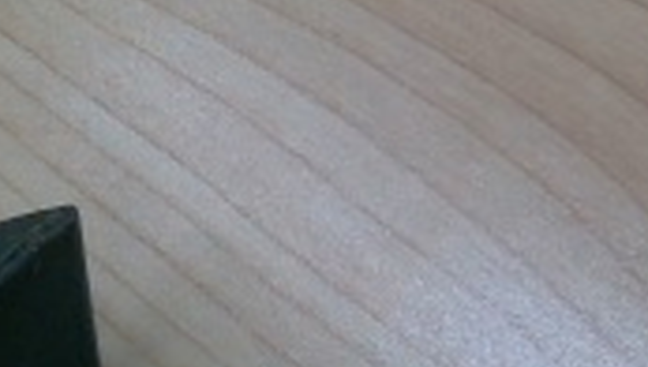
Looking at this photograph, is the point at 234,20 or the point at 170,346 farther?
the point at 234,20

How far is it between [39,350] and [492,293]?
0.051 m

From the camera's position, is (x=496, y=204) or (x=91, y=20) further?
(x=91, y=20)

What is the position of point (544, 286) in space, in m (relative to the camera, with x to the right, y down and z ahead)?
(0.028, 0.013, 0.099)

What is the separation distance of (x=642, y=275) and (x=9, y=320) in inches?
2.79

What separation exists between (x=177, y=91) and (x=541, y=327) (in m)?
0.059

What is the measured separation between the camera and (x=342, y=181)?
4.25 inches

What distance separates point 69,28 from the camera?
12.4 cm

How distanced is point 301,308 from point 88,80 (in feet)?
0.153

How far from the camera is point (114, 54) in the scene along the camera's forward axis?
121 millimetres

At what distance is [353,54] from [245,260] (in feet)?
0.112

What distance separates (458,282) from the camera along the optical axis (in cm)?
10.0

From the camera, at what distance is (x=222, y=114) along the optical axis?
4.51 inches

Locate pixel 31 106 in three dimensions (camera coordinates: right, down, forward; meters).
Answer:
(-0.040, -0.011, 0.118)

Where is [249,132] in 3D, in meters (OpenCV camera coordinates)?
(-0.010, -0.007, 0.113)

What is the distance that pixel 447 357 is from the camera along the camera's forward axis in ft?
0.315

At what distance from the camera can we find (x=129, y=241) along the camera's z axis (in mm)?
107

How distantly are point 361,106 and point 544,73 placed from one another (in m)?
0.026

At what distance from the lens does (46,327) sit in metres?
0.079

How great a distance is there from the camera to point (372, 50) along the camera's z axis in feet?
0.384
